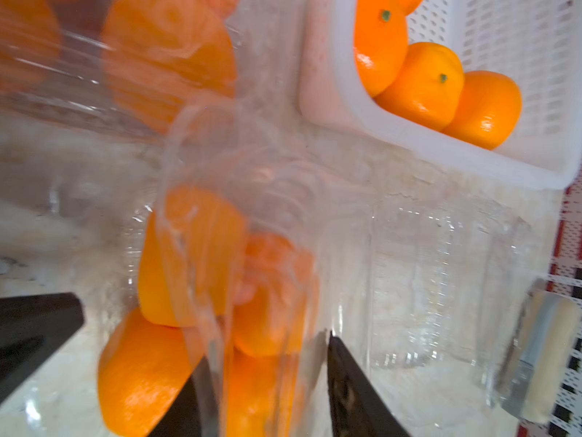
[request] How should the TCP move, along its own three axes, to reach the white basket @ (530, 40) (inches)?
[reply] 9.7 inches right, 4.8 inches up, 8.5 inches forward
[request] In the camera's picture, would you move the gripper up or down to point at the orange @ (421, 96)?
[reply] up
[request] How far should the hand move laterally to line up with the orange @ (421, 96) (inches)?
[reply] 4.9 inches right
